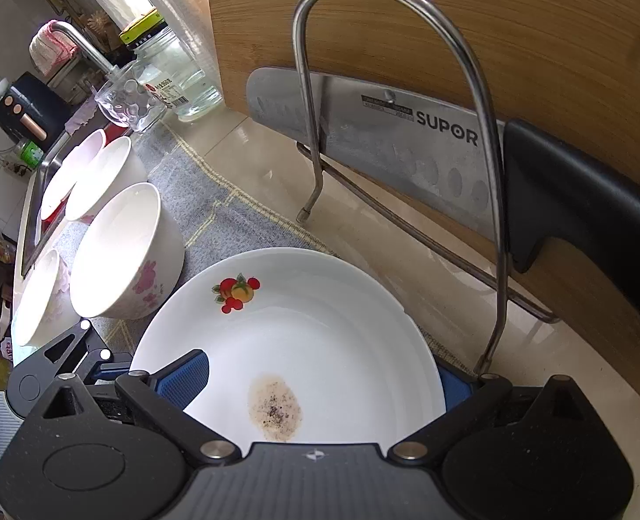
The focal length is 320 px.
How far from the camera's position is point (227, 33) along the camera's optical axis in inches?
6.61

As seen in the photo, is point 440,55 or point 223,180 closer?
point 440,55

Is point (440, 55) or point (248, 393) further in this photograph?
point (248, 393)

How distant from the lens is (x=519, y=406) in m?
0.07

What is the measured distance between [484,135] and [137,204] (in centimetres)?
24.6

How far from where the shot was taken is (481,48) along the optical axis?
6.8cm

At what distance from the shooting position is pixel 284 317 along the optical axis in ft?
0.54

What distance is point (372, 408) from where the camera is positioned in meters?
0.13

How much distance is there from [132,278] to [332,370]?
0.431 feet

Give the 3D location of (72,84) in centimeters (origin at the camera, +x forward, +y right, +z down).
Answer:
(92.0, -102.6, -75.9)

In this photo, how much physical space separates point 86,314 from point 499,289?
0.24 meters

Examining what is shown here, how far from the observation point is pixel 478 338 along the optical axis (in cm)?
14.6

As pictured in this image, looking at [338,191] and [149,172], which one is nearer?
[338,191]

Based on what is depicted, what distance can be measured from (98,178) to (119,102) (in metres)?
0.13

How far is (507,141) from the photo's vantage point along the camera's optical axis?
6.7 cm

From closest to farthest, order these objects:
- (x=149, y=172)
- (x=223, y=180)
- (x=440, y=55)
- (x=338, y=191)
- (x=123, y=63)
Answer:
(x=440, y=55)
(x=338, y=191)
(x=223, y=180)
(x=149, y=172)
(x=123, y=63)

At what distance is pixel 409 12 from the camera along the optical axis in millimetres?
76

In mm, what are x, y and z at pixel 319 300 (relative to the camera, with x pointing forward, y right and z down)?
(156, 0, 20)

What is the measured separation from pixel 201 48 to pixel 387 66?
0.853 feet

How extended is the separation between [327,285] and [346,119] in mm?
75

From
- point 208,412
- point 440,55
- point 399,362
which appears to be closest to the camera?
point 440,55

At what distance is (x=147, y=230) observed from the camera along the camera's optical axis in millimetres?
211

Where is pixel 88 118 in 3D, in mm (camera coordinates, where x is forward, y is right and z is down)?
(775, -728, -463)
